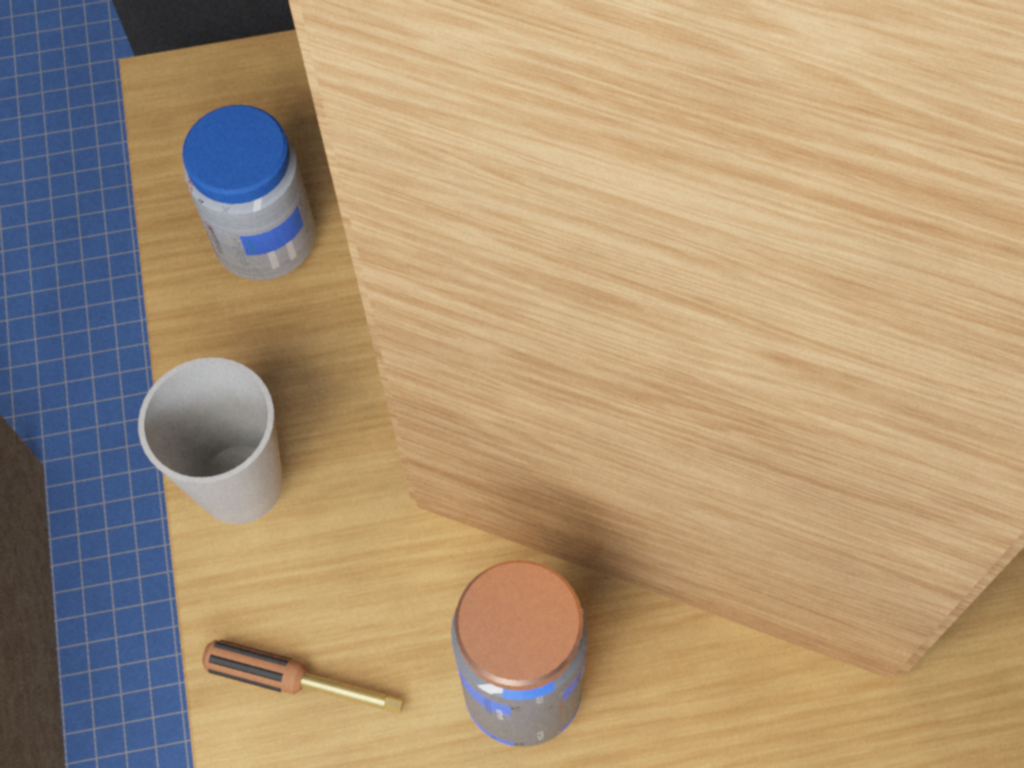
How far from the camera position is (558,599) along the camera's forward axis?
0.745 meters

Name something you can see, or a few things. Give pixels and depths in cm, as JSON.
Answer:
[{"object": "cup", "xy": [215, 437], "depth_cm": 91.8}]

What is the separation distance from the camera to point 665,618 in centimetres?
89.1

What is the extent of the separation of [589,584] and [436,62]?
18.70 inches

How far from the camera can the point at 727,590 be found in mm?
842

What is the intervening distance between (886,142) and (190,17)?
0.842 m

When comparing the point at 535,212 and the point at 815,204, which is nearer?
the point at 815,204

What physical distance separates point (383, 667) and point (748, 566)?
0.735ft

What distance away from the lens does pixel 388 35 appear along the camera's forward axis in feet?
1.573

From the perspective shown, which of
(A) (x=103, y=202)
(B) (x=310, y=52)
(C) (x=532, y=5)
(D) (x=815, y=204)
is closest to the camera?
(C) (x=532, y=5)

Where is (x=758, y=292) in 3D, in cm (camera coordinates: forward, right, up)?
(53.6, 8.5, 3.2)

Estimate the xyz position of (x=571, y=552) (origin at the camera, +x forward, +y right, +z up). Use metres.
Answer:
(0.887, 0.034, -0.096)

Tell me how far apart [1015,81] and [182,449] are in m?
0.605

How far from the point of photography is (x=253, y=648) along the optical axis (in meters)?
0.879

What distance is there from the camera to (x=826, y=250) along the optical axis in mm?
495

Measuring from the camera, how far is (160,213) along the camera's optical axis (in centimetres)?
100.5

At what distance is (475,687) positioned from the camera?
0.757 m

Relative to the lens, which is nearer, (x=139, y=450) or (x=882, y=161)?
(x=882, y=161)
